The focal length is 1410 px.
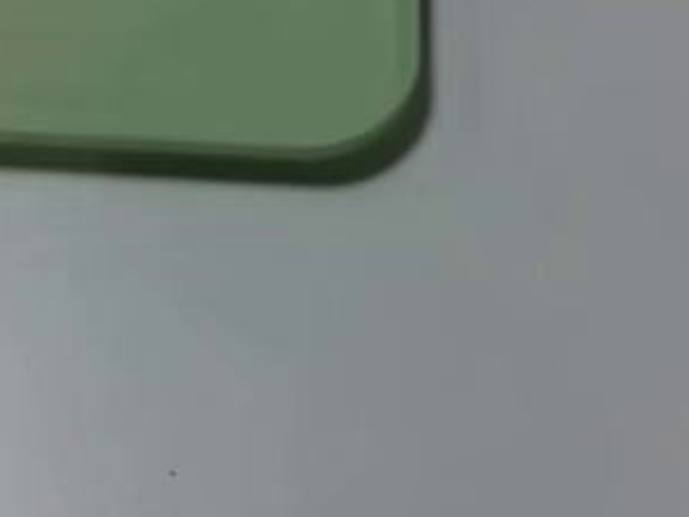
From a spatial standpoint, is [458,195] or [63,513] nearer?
[63,513]

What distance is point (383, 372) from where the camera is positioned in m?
0.371

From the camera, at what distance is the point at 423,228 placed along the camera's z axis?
1.282ft

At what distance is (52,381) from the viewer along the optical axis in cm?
36.1

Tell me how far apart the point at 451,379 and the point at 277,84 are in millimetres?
99

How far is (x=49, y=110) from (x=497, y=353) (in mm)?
141

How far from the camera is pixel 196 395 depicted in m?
0.363

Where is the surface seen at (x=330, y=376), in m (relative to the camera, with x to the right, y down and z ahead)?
(-0.004, 0.031, 0.369)

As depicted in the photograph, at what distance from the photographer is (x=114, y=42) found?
40.4 cm

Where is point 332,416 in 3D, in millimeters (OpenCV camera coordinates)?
(-3, 41, 364)

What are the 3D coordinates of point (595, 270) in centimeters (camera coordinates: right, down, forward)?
(6.8, 0.3, 39.0)

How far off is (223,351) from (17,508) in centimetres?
6.6

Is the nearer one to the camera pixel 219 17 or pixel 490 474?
pixel 490 474

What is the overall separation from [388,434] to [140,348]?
68 millimetres

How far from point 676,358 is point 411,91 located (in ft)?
0.335

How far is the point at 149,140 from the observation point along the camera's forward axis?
38.4 centimetres

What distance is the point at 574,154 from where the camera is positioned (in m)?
0.406

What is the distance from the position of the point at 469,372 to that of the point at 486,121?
0.078 m

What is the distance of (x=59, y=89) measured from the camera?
0.396 metres

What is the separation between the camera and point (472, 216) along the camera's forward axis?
0.394 meters

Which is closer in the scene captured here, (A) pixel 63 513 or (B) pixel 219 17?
(A) pixel 63 513
